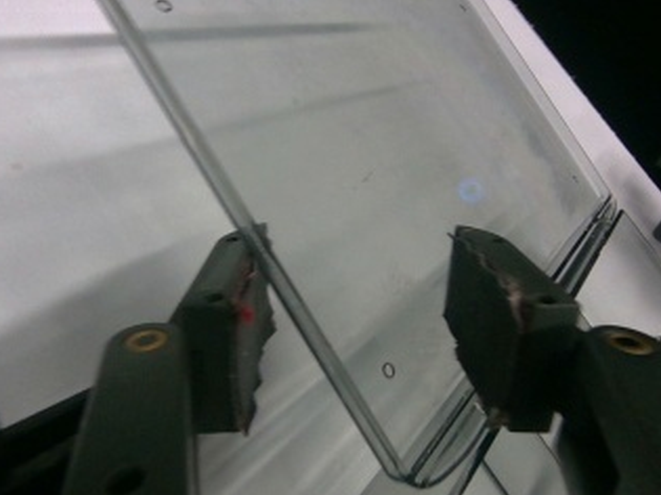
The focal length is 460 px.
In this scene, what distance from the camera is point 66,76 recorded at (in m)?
0.13

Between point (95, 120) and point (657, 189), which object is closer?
point (95, 120)

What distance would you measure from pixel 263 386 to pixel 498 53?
12.57 inches

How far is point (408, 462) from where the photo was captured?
12.3 cm

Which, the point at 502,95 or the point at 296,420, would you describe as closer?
the point at 296,420

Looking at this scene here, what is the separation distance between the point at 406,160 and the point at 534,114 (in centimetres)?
17.1

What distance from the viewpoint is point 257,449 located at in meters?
0.11

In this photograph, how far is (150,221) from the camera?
12.5 centimetres

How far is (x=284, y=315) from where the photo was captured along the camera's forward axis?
123 millimetres

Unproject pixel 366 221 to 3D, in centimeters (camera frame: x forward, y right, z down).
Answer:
(17.1, 1.3, -1.0)

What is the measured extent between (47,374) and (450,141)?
204mm

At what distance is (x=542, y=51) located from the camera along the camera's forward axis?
0.41 metres

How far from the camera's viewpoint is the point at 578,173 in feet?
1.05

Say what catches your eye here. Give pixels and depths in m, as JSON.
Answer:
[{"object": "lid", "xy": [376, 135], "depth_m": 0.200}]

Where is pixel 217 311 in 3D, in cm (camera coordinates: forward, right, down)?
(6.9, -1.7, 1.0)

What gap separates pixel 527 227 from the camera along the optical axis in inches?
9.49

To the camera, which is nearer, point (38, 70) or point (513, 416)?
point (513, 416)

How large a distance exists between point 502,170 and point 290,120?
13.8 centimetres
